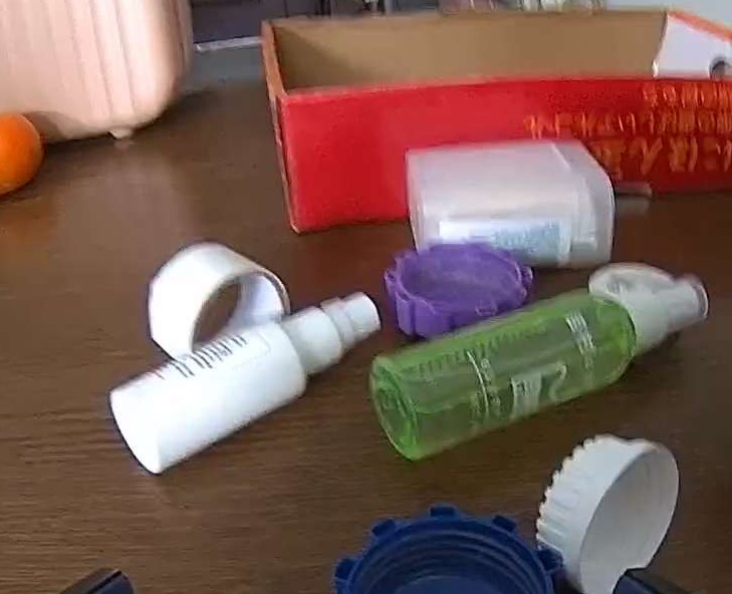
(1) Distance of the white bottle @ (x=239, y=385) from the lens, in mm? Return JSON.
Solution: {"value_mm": 231}
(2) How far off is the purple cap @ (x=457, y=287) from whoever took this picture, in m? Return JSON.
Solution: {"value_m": 0.278}
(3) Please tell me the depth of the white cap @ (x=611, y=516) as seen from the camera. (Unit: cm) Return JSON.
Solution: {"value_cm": 16.7}
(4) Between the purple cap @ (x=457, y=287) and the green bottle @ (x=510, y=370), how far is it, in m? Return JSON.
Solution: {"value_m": 0.064}
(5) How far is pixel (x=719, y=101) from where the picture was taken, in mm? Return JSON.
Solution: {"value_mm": 356}
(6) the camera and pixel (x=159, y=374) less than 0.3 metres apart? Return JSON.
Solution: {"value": true}
